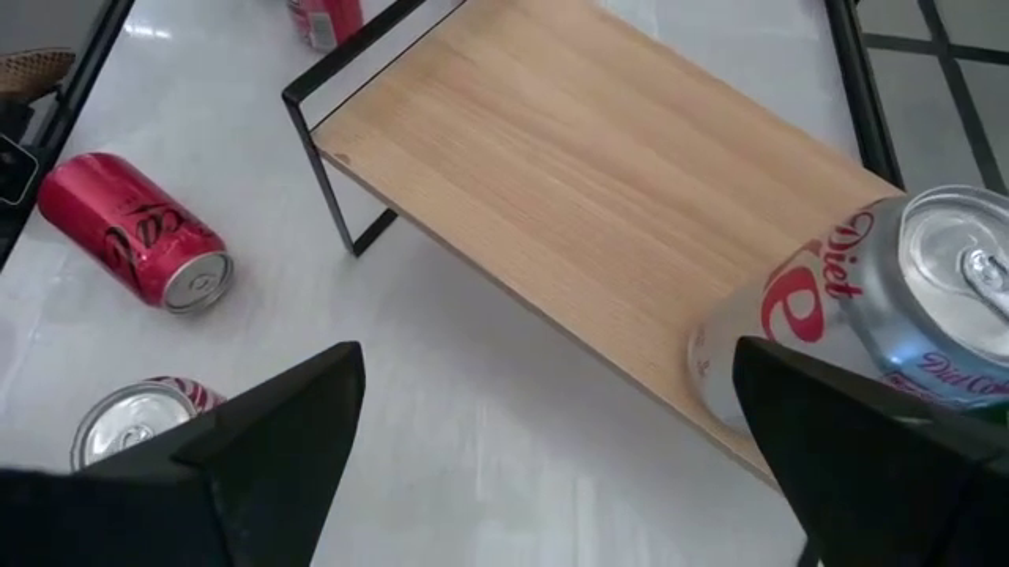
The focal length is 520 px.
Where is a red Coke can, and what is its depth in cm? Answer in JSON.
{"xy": [103, 203], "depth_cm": 33.4}
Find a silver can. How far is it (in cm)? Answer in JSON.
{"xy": [885, 300], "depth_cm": 13.8}
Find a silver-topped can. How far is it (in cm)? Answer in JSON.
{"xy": [160, 402], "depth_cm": 24.2}
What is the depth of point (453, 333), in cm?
39.6
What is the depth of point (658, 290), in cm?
26.3
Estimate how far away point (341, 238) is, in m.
0.383
